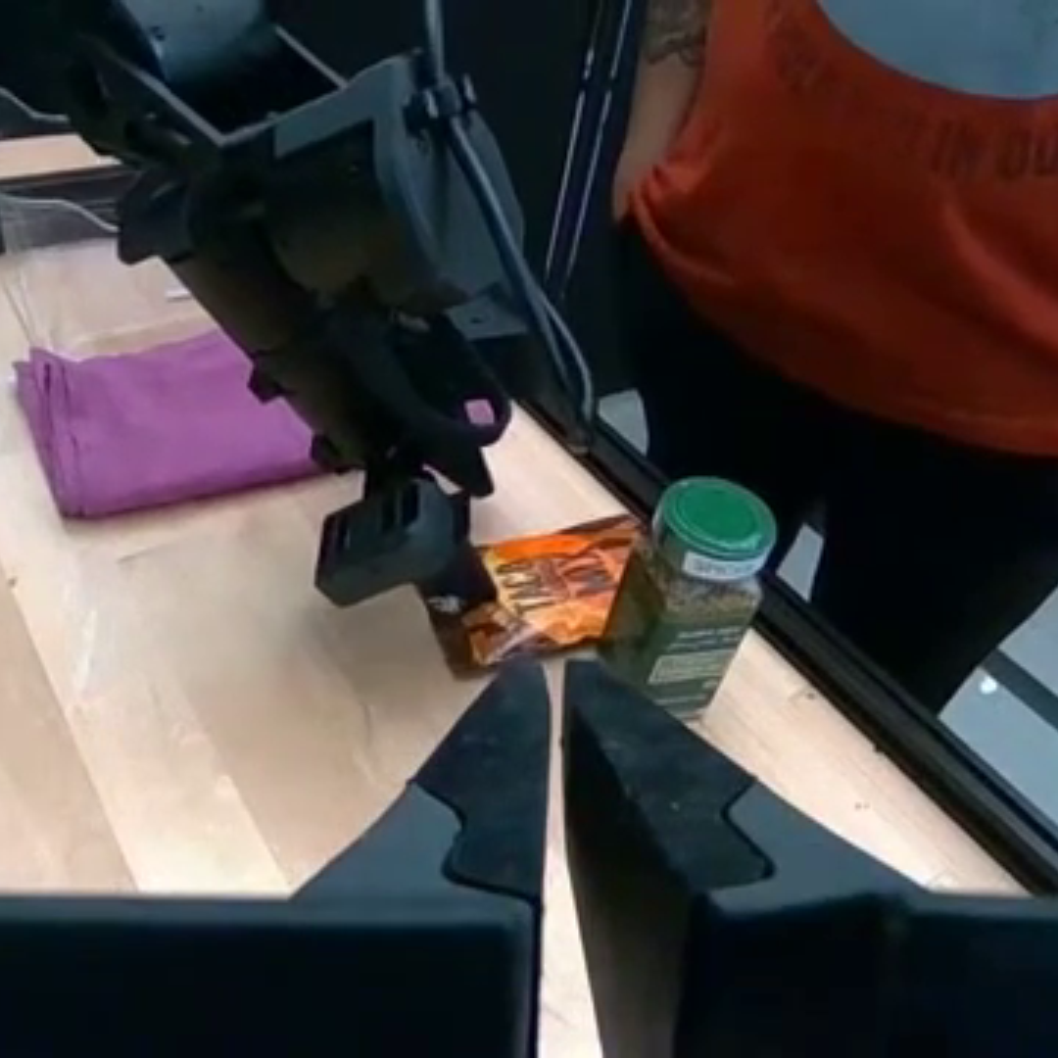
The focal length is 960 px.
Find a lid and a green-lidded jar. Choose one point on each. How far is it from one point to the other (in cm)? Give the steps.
Lid: pixel (718, 527), depth ~ 35.4 cm
Green-lidded jar: pixel (692, 589), depth ~ 35.8 cm
Difference across the image ~ 2.5 cm
Depth difference = 35.8 - 35.4 = 0.4 cm
Distance = sqrt(difference across the image**2 + depth difference**2) = sqrt(2.5**2 + 0.4**2) = 2.5 cm
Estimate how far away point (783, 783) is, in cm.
40.2
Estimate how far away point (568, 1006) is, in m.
0.33
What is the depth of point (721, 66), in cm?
57.3
